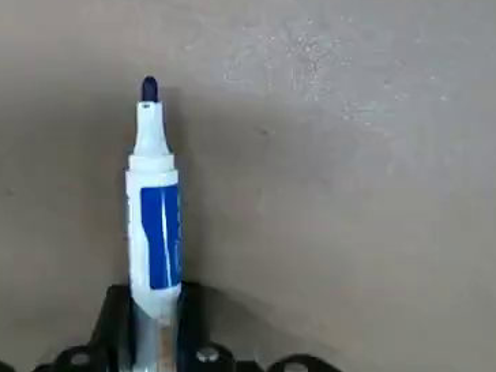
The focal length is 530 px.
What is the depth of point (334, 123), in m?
0.153
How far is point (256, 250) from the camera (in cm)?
15.4
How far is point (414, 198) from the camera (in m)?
0.152
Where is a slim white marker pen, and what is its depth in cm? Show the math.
Location: (153, 176)
Endpoints: (130, 264), (180, 262)
Apparent size = √((180 − 130)² + (264 − 262)²) = 50 px
Real size ≈ 1.3 cm
Depth = focal length × real size ÷ apparent size = 530 × 1.3 ÷ 50 = 13.8 cm
